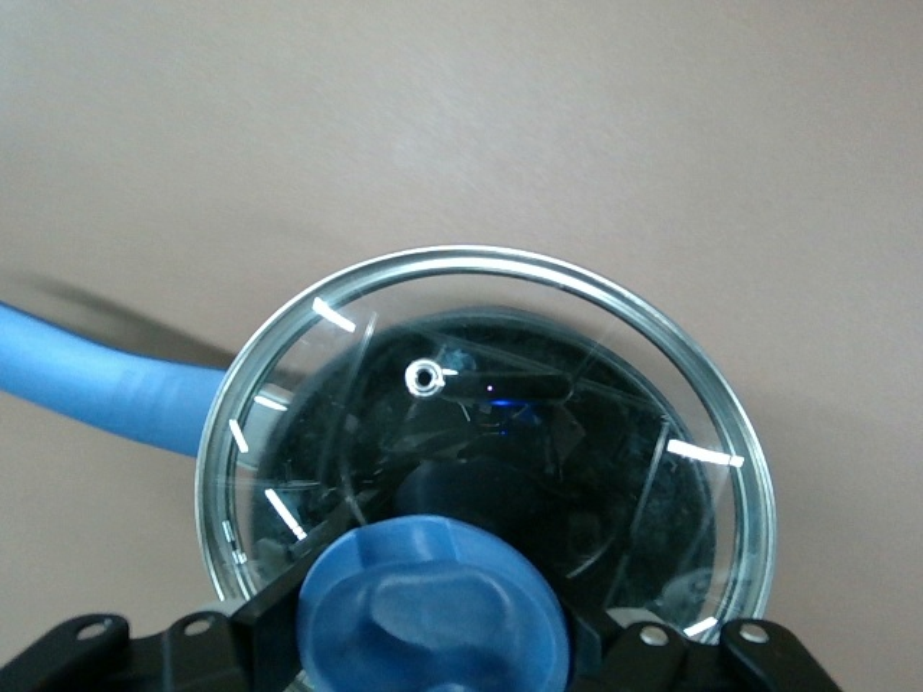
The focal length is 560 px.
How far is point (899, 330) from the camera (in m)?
0.256
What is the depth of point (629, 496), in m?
0.184
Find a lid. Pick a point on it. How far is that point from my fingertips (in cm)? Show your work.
Where the fingertips would meet: pixel (430, 563), depth ≈ 16.4 cm
Lid: pixel (492, 388), depth ≈ 19.4 cm
Forward = object depth - fingertip depth = 19.4 - 16.4 = 3.0 cm
Right of the fingertips ≈ 1.9 cm
Down from the fingertips ≈ -5.0 cm
Distance = √(forward² + right² + down²) = √(3.0² + 1.9² + (-5.0)²) = 6.1 cm
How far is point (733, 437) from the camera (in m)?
0.178
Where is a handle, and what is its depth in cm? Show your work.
Pixel: (146, 400)
Edge pixels: (86, 422), (109, 348)
Apparent span = √((109 - 86)² + (422 - 348)²) = 77 px
Actual span ≈ 2.9 cm
Depth = focal length × actual span / apparent span = 560 × 2.9 / 77 = 21.1 cm
